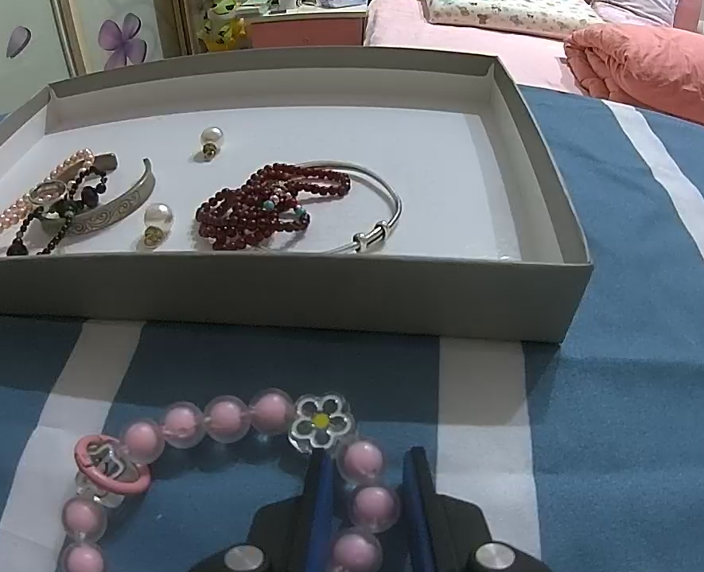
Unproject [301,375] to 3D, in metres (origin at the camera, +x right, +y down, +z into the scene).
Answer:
(-0.016, 0.028, 0.149)

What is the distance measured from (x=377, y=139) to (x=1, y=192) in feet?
0.787

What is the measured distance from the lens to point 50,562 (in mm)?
103

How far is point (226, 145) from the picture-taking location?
0.854 ft

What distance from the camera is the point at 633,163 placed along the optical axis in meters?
0.254

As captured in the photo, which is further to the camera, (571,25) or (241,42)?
(241,42)

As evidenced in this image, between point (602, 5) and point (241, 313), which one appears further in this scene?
point (602, 5)

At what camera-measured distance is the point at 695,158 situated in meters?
0.269

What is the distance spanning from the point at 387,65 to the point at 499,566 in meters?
0.291

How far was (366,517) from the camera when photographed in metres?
0.105

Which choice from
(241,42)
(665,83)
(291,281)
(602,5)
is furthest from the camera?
(241,42)

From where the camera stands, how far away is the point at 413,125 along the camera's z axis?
0.886ft

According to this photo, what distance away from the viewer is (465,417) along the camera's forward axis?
0.137 meters

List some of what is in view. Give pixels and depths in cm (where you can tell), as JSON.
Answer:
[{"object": "tray", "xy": [243, 307], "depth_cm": 15.4}, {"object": "pink bead bracelet", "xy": [227, 418]}, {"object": "pink quilt", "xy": [688, 60], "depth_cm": 84.6}]

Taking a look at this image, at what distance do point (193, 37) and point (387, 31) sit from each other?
1.041 metres

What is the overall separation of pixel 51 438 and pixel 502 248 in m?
0.180

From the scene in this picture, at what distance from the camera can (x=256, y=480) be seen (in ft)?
0.407

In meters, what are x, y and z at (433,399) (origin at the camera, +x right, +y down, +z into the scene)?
(0.025, 0.034, 0.142)
